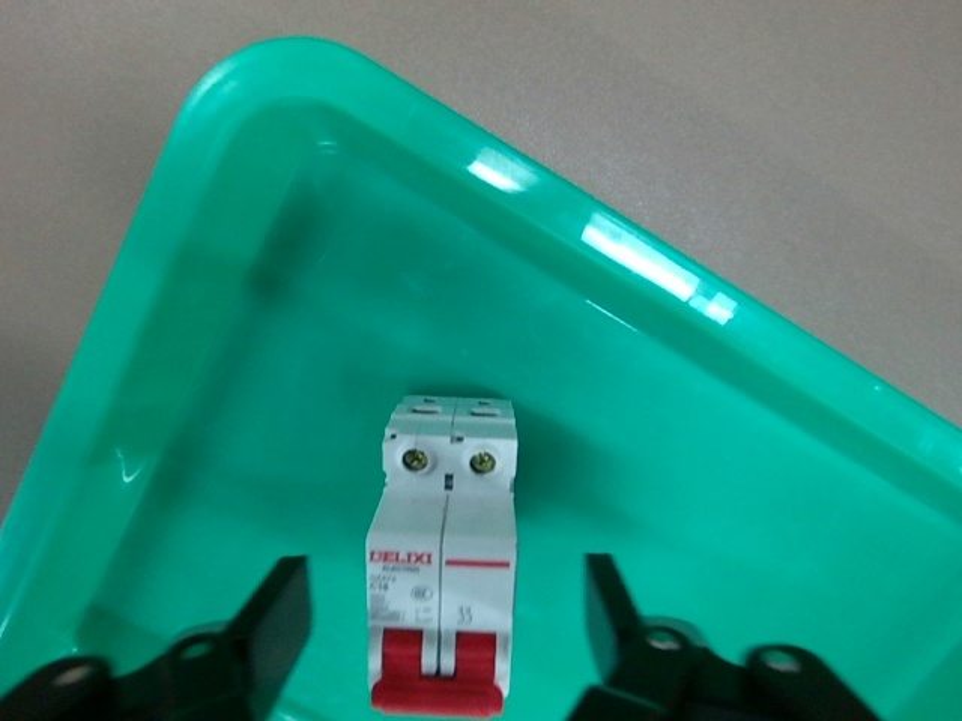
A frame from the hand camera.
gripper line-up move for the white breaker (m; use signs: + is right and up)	[0.00, 0.02]
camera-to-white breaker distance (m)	0.13
